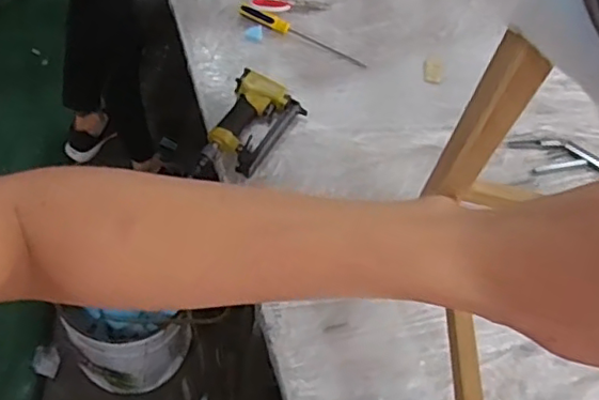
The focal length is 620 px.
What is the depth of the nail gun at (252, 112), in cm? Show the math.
Opposite edges: (251, 69), (195, 177)
Actual size ≈ 21.4 cm
Apparent size = √((251 − 195)² + (177 − 69)²) = 122 px
Depth = focal length × actual size ÷ apparent size = 620 × 21.4 ÷ 122 = 108.8 cm
